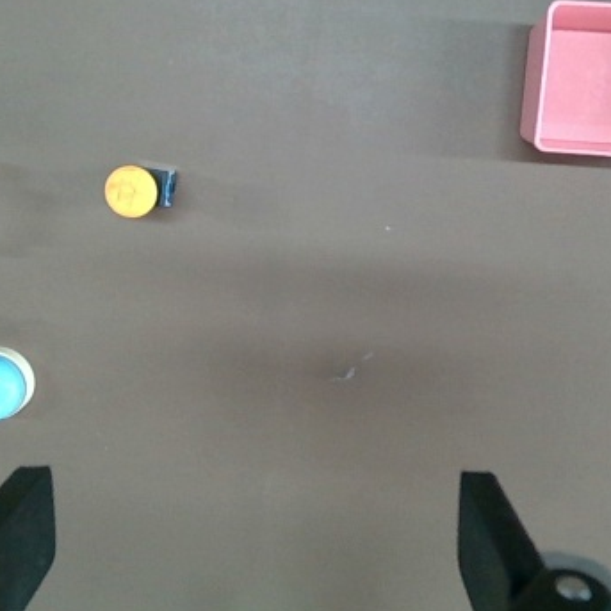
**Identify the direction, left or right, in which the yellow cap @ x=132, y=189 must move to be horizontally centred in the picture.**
Right.

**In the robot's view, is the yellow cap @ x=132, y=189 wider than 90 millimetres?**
No.

